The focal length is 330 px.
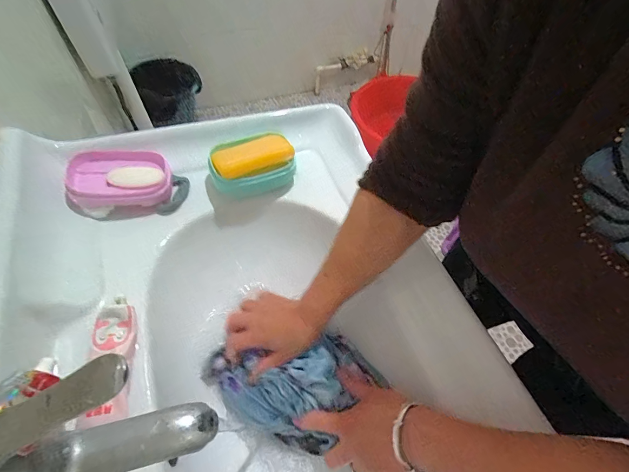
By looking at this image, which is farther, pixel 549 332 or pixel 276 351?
pixel 276 351

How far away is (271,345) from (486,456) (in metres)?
0.25

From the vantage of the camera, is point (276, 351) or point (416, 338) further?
point (416, 338)

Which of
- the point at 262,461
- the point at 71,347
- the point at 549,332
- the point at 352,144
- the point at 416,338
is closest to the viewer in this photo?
the point at 549,332

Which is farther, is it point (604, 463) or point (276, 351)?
point (276, 351)

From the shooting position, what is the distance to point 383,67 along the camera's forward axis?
1.64 meters

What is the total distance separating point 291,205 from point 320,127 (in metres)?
0.14

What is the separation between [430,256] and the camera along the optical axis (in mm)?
502

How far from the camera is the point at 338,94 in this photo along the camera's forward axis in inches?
68.97

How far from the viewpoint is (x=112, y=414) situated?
0.31m

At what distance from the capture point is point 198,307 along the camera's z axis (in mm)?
458

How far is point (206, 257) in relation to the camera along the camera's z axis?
464mm

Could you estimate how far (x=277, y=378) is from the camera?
16.18 inches

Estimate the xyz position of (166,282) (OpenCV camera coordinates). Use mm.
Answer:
(-198, 63, 440)

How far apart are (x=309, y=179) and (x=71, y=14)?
1.08 meters

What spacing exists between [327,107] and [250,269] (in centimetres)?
29.0

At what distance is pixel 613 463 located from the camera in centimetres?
23.4

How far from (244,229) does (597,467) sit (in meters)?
0.43

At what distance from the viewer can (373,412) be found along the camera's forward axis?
360 millimetres

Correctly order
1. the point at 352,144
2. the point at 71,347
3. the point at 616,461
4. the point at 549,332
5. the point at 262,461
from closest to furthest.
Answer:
the point at 616,461, the point at 549,332, the point at 71,347, the point at 262,461, the point at 352,144

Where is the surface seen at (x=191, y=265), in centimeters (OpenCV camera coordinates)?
(-17.0, 4.1, 45.5)

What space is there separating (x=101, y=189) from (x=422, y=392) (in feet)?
1.61

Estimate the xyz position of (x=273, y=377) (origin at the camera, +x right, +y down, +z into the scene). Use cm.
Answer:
(-5.1, 17.8, 41.3)
